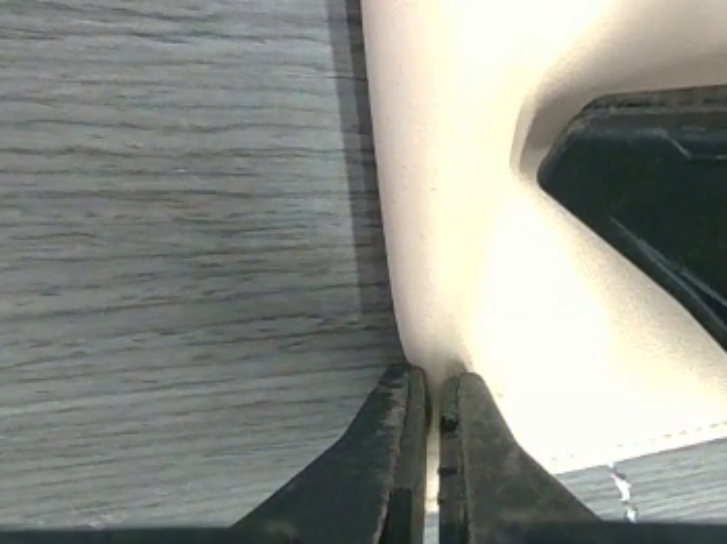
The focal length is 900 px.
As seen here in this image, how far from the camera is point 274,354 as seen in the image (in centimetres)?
14.5

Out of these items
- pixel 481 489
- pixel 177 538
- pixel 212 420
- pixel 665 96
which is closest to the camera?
pixel 177 538

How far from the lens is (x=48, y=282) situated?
13.1 centimetres

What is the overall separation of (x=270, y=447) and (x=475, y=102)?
0.07m

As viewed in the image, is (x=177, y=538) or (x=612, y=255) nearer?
(x=177, y=538)

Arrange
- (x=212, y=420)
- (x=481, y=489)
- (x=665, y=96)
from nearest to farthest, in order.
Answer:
(x=481, y=489), (x=665, y=96), (x=212, y=420)

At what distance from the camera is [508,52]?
132mm

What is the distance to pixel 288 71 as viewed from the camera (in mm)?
129

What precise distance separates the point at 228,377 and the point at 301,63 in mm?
51

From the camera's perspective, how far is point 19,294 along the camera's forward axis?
131 mm

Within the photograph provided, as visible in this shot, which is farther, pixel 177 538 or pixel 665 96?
pixel 665 96

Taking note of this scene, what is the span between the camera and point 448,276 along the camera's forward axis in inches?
5.65

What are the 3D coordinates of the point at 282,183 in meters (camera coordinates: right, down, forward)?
(-0.012, -0.013, 0.135)

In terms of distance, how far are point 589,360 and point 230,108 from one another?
7.7 cm

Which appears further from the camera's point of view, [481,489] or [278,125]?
[278,125]

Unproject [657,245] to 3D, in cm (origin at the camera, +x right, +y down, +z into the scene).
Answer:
(4.2, -0.4, 12.5)

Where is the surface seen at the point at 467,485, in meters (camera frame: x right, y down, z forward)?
(0.011, 0.023, 0.094)

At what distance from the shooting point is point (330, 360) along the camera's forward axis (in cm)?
14.8

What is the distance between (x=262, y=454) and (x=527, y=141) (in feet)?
0.22

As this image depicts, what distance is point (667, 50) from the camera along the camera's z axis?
0.14 metres

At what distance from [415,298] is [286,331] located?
0.02m

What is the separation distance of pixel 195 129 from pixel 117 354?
0.119ft

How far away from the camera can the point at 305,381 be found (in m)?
0.15
